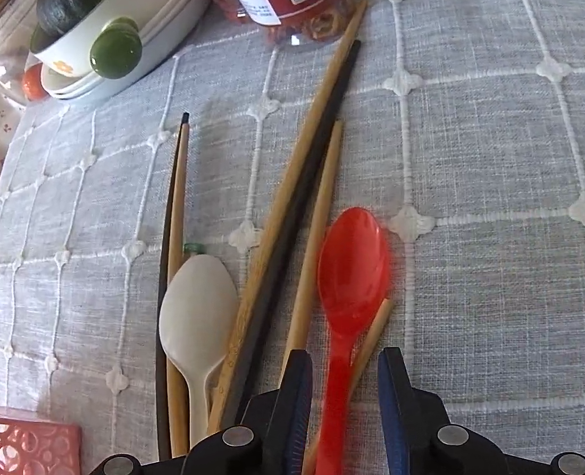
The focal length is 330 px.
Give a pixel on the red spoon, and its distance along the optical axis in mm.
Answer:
(352,279), 142 mm

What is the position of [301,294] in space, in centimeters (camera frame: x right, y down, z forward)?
(0.3, 2.2, 14.9)

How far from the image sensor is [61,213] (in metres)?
0.25

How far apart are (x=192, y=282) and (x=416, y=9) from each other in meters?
0.18

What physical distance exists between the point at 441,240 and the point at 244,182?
96 mm

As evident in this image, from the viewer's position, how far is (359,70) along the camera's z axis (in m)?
0.18

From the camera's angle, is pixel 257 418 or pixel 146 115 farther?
pixel 146 115

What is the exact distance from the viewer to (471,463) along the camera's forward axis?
0.207 ft

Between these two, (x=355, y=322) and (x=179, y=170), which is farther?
(x=179, y=170)

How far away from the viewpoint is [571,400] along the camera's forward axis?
9.9 centimetres

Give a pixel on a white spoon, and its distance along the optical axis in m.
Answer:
[198,306], 0.162 m

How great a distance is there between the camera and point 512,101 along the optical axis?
143 millimetres

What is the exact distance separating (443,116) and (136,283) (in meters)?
0.17

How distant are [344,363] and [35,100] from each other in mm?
416

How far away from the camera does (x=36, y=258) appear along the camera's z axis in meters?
0.25

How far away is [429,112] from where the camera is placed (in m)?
0.16

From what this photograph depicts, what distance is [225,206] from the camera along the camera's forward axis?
0.19 m

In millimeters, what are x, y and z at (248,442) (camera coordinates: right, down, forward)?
(-10, 43, 74)
